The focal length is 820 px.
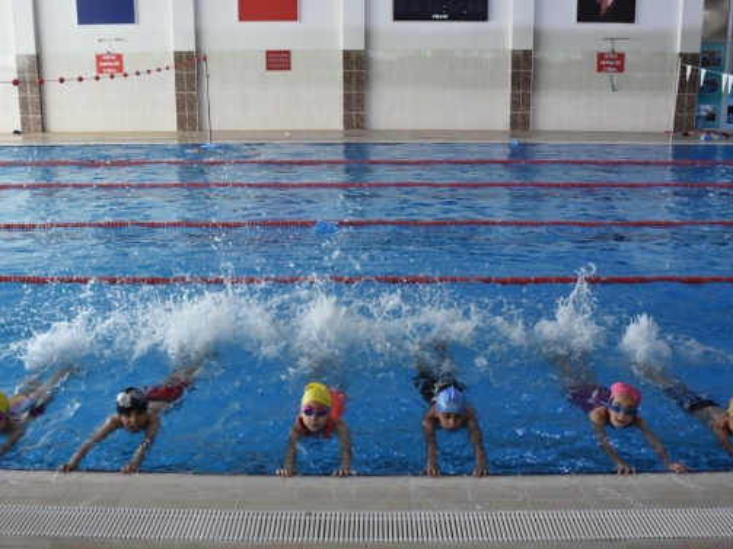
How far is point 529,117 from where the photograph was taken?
1660 cm

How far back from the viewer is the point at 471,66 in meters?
16.4

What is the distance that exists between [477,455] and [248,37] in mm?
14128

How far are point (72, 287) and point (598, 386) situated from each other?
389 centimetres

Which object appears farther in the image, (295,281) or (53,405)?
(295,281)

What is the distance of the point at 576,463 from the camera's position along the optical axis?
364 cm

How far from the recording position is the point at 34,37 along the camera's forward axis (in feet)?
52.6

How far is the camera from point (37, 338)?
5.01m

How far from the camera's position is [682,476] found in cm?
298

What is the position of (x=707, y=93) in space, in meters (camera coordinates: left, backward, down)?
(-6.98, -16.71, -3.70)

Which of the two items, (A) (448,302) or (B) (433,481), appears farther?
(A) (448,302)

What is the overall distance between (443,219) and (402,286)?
2526 millimetres

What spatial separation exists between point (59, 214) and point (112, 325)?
3.88m

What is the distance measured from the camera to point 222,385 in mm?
4556

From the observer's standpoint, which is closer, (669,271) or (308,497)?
(308,497)

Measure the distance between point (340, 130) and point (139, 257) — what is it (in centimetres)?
1002

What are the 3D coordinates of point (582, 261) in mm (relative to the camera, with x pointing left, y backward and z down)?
(-1820, -6899, -111)

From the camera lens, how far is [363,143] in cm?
1436

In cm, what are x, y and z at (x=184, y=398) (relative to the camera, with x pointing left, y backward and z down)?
(96, -434, 66)

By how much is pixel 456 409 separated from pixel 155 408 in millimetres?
1537

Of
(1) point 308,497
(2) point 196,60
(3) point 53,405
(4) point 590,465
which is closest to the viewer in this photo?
(1) point 308,497

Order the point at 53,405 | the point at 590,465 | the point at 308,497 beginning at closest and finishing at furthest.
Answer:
the point at 308,497 < the point at 590,465 < the point at 53,405

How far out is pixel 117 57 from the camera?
16250 millimetres
